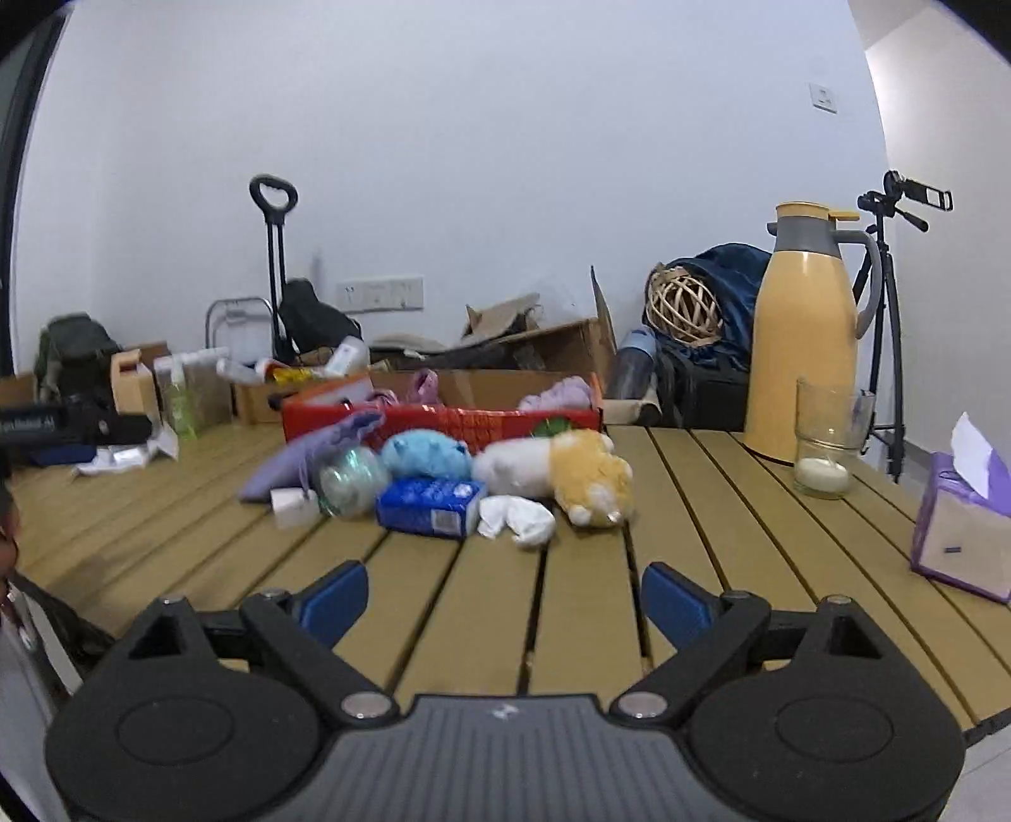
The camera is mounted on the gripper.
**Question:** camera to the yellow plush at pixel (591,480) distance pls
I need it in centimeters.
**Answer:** 32.7 cm.

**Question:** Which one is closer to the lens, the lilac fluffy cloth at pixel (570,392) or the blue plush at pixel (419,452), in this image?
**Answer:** The blue plush.

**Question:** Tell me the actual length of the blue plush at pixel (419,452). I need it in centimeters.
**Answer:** 7.3 cm.

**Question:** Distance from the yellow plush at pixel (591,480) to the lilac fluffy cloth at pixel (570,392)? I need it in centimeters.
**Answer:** 24.5 cm.

